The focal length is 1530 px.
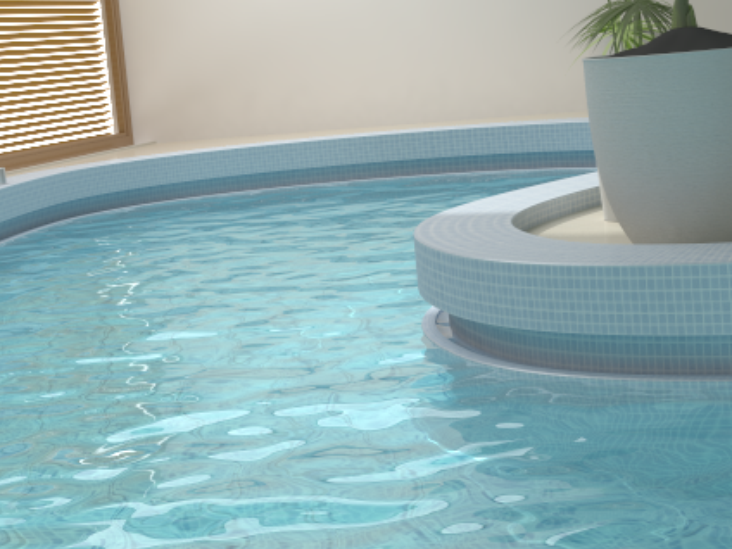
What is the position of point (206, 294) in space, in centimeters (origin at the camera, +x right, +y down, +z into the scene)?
(-69, 8, 665)

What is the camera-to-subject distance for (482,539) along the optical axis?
10.3 ft

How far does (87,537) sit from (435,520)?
30.2 inches

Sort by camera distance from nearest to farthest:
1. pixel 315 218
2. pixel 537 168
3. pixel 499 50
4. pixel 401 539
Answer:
1. pixel 401 539
2. pixel 315 218
3. pixel 537 168
4. pixel 499 50

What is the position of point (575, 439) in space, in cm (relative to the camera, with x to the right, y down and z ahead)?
(52, 41, 381)

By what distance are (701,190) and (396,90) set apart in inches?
362

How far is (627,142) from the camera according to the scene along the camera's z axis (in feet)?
15.6

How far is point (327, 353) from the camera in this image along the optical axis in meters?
5.15

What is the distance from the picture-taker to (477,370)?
4.68 metres

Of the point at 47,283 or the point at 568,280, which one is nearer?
the point at 568,280

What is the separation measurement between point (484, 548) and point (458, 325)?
7.09 ft

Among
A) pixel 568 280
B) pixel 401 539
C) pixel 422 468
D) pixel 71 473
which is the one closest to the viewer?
pixel 401 539

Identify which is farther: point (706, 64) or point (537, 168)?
point (537, 168)

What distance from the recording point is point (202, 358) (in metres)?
5.26

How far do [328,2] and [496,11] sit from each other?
1.55 meters

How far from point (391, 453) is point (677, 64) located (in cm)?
159

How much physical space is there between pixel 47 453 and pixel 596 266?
1.61m

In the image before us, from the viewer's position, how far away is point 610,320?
14.3 feet

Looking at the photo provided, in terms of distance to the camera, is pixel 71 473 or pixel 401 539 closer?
pixel 401 539

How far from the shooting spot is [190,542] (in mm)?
3280

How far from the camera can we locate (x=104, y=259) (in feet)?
26.8

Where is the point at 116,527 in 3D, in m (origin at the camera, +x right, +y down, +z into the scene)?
(-0.56, 0.56, 3.44)

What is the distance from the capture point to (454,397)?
14.3 ft
